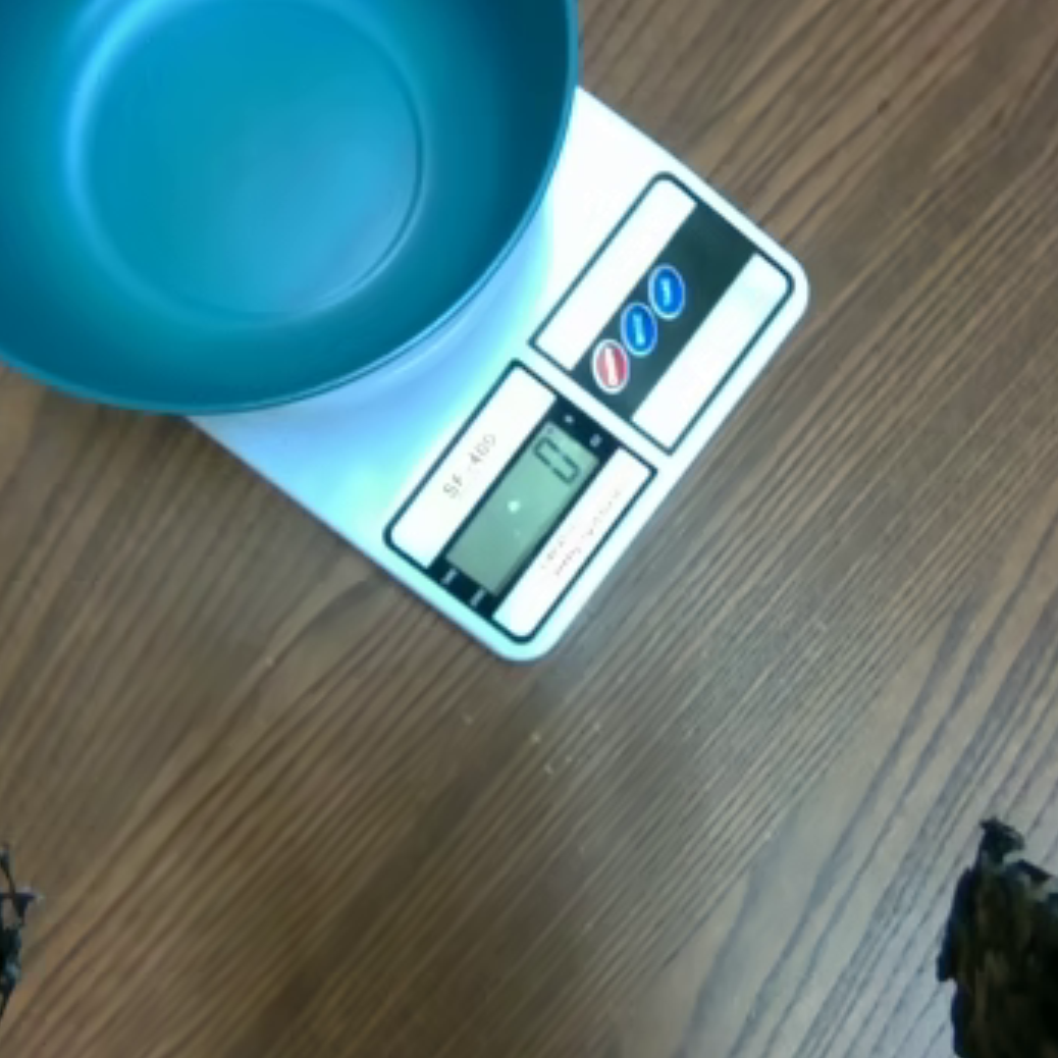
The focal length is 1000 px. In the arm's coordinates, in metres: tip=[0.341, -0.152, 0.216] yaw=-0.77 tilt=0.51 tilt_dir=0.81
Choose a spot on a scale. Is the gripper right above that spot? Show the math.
Scale: pixel (490, 463)
Going straight down, the gripper lands at: (490, 690)
Gap right in the image: about 0.000 m
Gap up in the image: about 0.069 m
Image right, in the arm's axes = (cos(yaw), sin(yaw)) = (cos(-0.77), sin(-0.77)) = (0.718, -0.696)
Image up, in the arm's axes = (-sin(yaw), cos(yaw)) = (0.696, 0.718)
Move = gap right * image right + gap up * image up = 0.000 * (0.718, -0.696) + 0.069 * (0.696, 0.718) = (0.048, 0.050) m
Goal = tip + move = (0.341, -0.152) + (0.048, 0.050) = (0.389, -0.102) m
Distance to move = sqrt(0.048^2 + 0.050^2) = 0.069 m
Lined up (within 0.02 m)? 0.069 >= 0.02, so no
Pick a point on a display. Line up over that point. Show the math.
Display: pixel (551, 472)
Going straight down, the gripper lands at: (490, 690)
Gap right in the image: about 0.018 m
Gap up in the image: about 0.068 m
Image right, in the arm's axes = (cos(yaw), sin(yaw)) = (cos(-0.77), sin(-0.77)) = (0.718, -0.696)
Image up, in the arm's axes = (-sin(yaw), cos(yaw)) = (0.696, 0.718)
Move = gap right * image right + gap up * image up = 0.018 * (0.718, -0.696) + 0.068 * (0.696, 0.718) = (0.060, 0.036) m
Goal = tip + move = (0.341, -0.152) + (0.060, 0.036) = (0.401, -0.116) m
Distance to move = sqrt(0.060^2 + 0.036^2) = 0.070 m
Lined up to begin with (within 0.02 m)? 0.070 >= 0.02, so no
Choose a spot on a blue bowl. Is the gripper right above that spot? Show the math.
Blue bowl: pixel (197, 188)
Going straight down, the gripper lands at: (490, 690)
Gap right in the image: about -0.085 m
Gap up in the image: about 0.145 m
Image right, in the arm's axes = (cos(yaw), sin(yaw)) = (cos(-0.77), sin(-0.77)) = (0.718, -0.696)
Image up, in the arm's axes = (-sin(yaw), cos(yaw)) = (0.696, 0.718)
Move = gap right * image right + gap up * image up = -0.085 * (0.718, -0.696) + 0.145 * (0.696, 0.718) = (0.040, 0.163) m
Goal = tip + move = (0.341, -0.152) + (0.040, 0.163) = (0.381, 0.011) m
Distance to move = sqrt(0.040^2 + 0.163^2) = 0.168 m
Lined up (within 0.02 m)? 0.168 >= 0.02, so no
